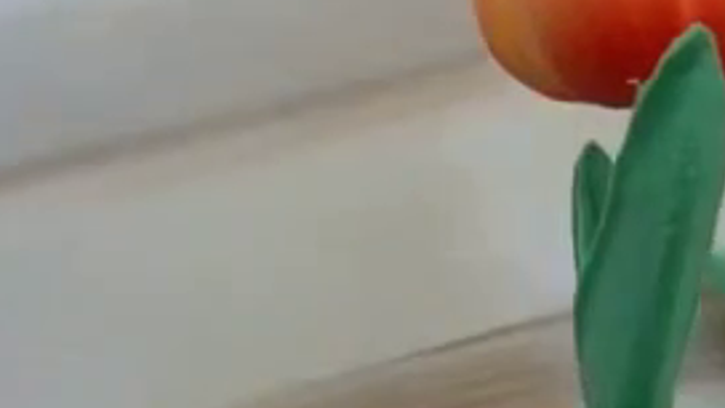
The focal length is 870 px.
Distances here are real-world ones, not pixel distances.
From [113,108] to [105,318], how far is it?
0.042 metres

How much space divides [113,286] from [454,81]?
80 millimetres

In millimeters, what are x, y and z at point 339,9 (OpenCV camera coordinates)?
(-3, -39, 186)

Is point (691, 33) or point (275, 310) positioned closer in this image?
point (691, 33)

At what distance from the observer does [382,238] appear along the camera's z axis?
0.181 meters

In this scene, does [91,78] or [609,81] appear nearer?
[609,81]

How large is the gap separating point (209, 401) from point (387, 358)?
0.037m

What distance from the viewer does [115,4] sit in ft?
0.615

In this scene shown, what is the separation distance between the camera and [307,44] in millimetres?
185

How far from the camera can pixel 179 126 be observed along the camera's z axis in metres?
0.185

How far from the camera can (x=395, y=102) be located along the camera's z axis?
183mm

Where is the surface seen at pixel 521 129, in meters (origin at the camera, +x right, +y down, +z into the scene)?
(0.034, -0.016, 0.182)

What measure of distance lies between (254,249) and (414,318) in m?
0.035

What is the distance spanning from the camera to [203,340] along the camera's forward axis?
182 millimetres

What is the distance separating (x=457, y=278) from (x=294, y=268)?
0.033m

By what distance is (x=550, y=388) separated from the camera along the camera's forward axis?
177 millimetres

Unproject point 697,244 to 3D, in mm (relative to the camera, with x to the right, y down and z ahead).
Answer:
(32, 4, 80)

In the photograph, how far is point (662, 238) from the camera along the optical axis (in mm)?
80

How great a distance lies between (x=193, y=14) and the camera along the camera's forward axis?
0.187 meters
